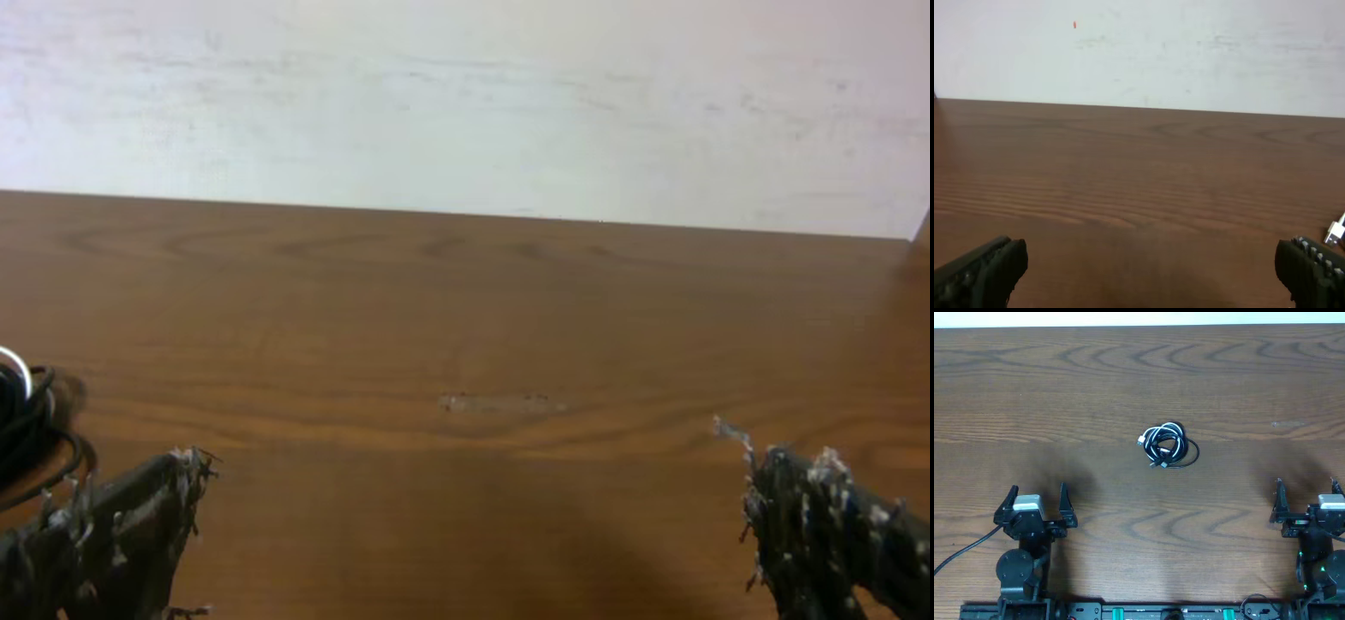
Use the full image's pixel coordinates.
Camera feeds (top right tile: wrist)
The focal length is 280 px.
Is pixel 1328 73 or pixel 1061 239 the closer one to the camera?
pixel 1061 239

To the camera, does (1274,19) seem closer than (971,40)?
Yes

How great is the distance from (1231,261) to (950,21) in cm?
66.9

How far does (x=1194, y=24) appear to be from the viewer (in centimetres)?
51.8

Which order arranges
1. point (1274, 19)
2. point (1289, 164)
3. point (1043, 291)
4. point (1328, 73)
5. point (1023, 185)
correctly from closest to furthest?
point (1043, 291) → point (1023, 185) → point (1289, 164) → point (1274, 19) → point (1328, 73)

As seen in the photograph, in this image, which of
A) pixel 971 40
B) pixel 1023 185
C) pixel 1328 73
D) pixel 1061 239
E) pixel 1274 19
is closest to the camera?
pixel 1061 239

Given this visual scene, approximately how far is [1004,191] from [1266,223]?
0.337 m

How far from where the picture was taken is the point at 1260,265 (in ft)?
0.901

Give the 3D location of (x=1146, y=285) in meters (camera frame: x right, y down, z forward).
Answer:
(0.007, 0.123, 0.260)

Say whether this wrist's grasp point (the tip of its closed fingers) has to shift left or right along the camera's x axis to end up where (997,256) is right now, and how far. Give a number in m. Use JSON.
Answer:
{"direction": "left", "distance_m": 0.047}

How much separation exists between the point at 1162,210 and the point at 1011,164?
9.67 inches

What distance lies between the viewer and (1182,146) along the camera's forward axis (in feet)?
1.553

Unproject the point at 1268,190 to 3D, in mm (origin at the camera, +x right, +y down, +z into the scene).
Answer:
(178, 50, 374)

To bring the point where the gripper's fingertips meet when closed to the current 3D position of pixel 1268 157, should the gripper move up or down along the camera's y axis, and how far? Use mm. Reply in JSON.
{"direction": "up", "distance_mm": 27}

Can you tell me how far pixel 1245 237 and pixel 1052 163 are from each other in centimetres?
29.4

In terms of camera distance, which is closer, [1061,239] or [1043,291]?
[1043,291]

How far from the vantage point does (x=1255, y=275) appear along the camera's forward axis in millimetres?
266

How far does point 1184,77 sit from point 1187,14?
0.385ft

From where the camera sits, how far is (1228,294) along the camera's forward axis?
25.1 cm

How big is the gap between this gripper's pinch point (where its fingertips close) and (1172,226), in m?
0.234

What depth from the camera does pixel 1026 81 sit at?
2.030 ft

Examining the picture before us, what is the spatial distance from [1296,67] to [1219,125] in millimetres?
193

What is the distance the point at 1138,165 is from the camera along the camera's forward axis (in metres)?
0.426

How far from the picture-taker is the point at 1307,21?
492 millimetres

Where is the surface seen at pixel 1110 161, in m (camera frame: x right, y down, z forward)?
(-0.044, 0.013, 0.436)

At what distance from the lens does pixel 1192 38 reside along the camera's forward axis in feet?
1.743

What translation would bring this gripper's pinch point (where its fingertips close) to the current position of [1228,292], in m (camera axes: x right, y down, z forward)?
(0.079, 0.094, 0.157)
